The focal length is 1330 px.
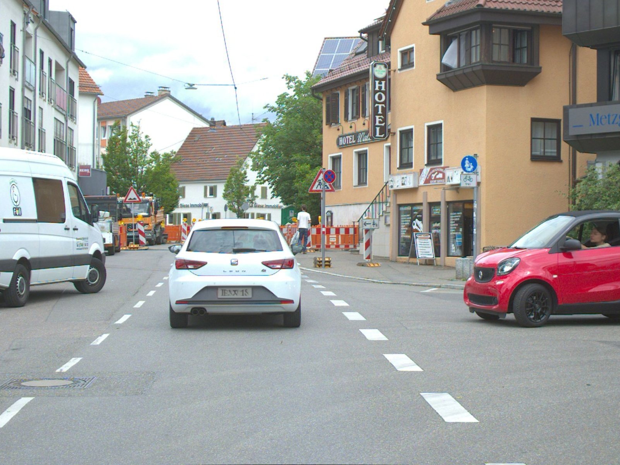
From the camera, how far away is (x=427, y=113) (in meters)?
43.6

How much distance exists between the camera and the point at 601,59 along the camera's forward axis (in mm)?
40500

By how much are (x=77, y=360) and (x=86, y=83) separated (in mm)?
64749

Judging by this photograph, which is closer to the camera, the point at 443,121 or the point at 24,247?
the point at 24,247

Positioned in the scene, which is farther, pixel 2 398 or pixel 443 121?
pixel 443 121

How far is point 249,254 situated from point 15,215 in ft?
19.8

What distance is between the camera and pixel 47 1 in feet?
209

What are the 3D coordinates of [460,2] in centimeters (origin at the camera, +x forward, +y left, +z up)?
(4162, -470, 716)

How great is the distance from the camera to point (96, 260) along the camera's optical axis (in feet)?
80.7

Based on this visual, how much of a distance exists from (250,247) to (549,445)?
26.8 feet

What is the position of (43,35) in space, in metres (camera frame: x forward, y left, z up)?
(61.06, 12.30, 9.06)

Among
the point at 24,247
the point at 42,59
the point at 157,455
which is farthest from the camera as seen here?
the point at 42,59

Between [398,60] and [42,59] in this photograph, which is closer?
[398,60]

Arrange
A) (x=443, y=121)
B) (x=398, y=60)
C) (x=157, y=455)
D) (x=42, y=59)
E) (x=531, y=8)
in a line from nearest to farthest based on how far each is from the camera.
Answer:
1. (x=157, y=455)
2. (x=531, y=8)
3. (x=443, y=121)
4. (x=398, y=60)
5. (x=42, y=59)

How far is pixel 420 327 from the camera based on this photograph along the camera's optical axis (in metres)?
17.7

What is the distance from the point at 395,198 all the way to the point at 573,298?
35.5m

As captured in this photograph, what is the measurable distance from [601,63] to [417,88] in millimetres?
6623

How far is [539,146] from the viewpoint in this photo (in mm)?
39892

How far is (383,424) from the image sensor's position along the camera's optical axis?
9.65m

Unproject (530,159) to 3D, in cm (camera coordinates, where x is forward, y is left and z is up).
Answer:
(3981, -659, 217)

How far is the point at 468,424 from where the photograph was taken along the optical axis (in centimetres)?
967

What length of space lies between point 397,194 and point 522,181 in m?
13.6

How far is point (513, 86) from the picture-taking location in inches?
1559
